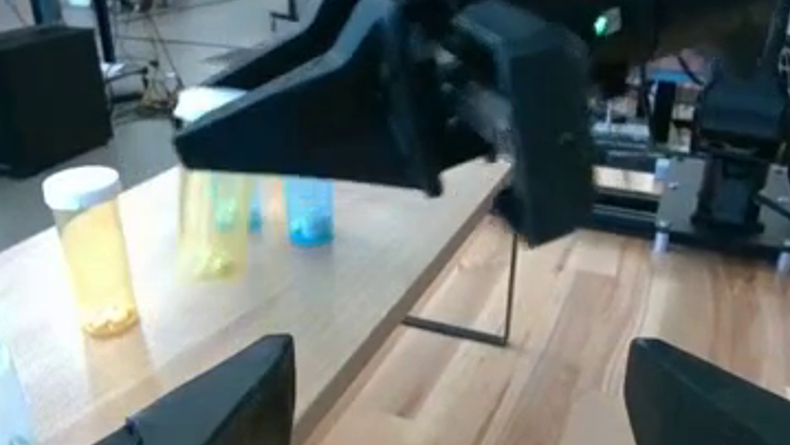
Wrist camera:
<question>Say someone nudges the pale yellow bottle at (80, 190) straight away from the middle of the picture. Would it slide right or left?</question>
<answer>left</answer>
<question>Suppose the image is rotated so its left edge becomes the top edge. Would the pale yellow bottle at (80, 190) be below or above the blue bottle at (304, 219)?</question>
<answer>above</answer>
